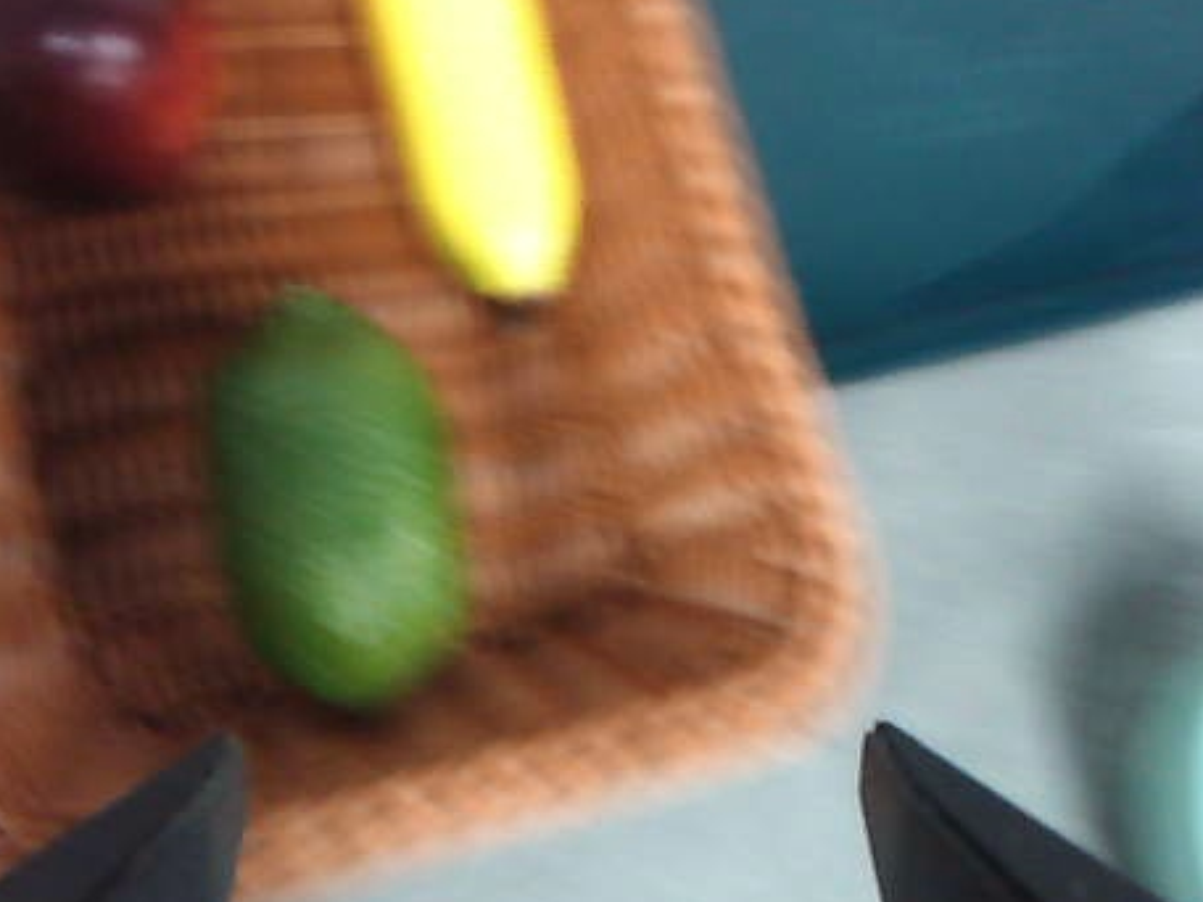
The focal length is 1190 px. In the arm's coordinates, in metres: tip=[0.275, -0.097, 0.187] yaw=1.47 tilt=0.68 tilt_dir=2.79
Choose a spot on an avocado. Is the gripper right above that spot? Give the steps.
Avocado: pixel (333, 502)
Where the gripper would land: (450, 797)
Gap right in the image ≈ -0.025 m
Gap up in the image ≈ 0.055 m
Image right, in the arm's axes = (cos(yaw), sin(yaw)) = (cos(1.47), sin(1.47)) = (0.101, 0.995)
Image up, in the arm's axes = (-sin(yaw), cos(yaw)) = (-0.995, 0.101)
Move = gap right × image right + gap up × image up = -0.025 × (0.101, 0.995) + 0.055 × (-0.995, 0.101) = (-0.057, -0.019) m
Target = tip + move = (0.275, -0.097) + (-0.057, -0.019) = (0.218, -0.116) m
Length of the move = √((-0.057)² + (-0.019)²) = 0.060 m
Lined up (within 0.02 m)? 0.060 ≥ 0.02, so no
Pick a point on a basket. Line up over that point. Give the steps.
Basket: pixel (753, 636)
Where the gripper would land: (450, 797)
Gap right in the image ≈ 0.065 m
Gap up in the image ≈ 0.034 m
Image right, in the arm's axes = (cos(yaw), sin(yaw)) = (cos(1.47), sin(1.47)) = (0.101, 0.995)
Image up, in the arm's axes = (-sin(yaw), cos(yaw)) = (-0.995, 0.101)
Move = gap right × image right + gap up × image up = 0.065 × (0.101, 0.995) + 0.034 × (-0.995, 0.101) = (-0.027, 0.068) m
Target = tip + move = (0.275, -0.097) + (-0.027, 0.068) = (0.248, -0.029) m
Length of the move = √((-0.027)² + 0.068²) = 0.073 m
Lined up already (within 0.02 m)? 0.073 ≥ 0.02, so no
